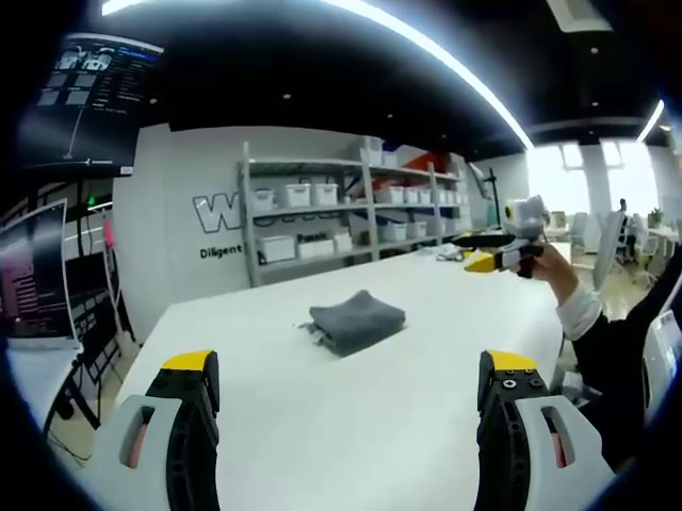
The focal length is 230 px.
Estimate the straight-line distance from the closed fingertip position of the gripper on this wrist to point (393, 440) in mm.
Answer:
199

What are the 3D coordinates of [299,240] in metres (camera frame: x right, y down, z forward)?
(-0.612, -0.208, 3.033)

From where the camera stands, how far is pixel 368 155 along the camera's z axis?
2862mm

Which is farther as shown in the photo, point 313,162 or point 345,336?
point 313,162

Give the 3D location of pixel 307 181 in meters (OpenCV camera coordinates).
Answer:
(-0.526, -1.032, 3.022)

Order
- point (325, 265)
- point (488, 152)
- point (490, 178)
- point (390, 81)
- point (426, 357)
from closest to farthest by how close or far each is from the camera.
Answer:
point (426, 357) → point (490, 178) → point (390, 81) → point (325, 265) → point (488, 152)

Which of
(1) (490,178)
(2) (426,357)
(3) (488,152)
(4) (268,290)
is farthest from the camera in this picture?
(3) (488,152)

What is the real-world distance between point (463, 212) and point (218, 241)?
4.775m

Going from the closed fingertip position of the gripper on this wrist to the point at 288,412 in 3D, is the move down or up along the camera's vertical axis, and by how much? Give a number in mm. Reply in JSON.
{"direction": "down", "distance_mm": 180}

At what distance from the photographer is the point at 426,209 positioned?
4.210m

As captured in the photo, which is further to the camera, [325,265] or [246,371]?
[325,265]

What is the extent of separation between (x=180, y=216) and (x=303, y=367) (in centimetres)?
262.1

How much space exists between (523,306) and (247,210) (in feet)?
7.115

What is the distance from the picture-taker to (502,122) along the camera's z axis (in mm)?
3103

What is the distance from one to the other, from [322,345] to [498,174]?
6.539 m

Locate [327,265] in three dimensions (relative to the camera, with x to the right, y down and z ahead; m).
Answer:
(-0.245, 0.144, 3.184)

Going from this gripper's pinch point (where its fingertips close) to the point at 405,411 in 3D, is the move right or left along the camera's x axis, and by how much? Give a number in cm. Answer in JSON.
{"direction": "right", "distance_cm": 8.5}

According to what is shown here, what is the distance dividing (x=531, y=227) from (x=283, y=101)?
296.8 centimetres

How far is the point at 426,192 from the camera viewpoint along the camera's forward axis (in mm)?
3603

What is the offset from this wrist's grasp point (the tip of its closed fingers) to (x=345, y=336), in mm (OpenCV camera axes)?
(4, 110, 301)

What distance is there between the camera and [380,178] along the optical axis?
12.194 feet

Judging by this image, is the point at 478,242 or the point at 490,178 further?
the point at 490,178

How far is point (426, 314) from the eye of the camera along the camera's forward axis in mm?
571

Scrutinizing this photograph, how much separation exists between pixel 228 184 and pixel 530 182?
6.483 metres

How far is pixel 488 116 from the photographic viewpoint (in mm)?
2953

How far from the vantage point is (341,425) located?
23.9cm

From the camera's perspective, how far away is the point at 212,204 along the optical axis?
235.1cm
